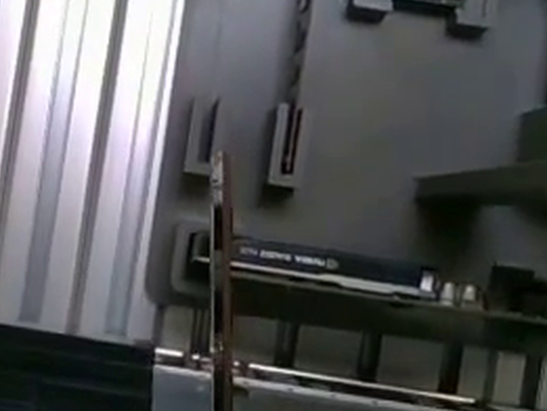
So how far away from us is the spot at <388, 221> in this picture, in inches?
I'd say 15.2 in.
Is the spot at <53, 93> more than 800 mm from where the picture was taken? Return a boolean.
false
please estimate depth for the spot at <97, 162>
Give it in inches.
Roughly 14.6 in.
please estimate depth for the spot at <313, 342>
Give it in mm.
387 mm from the camera.
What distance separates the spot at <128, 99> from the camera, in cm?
The depth is 37.4 cm.
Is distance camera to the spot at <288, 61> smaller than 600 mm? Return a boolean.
true
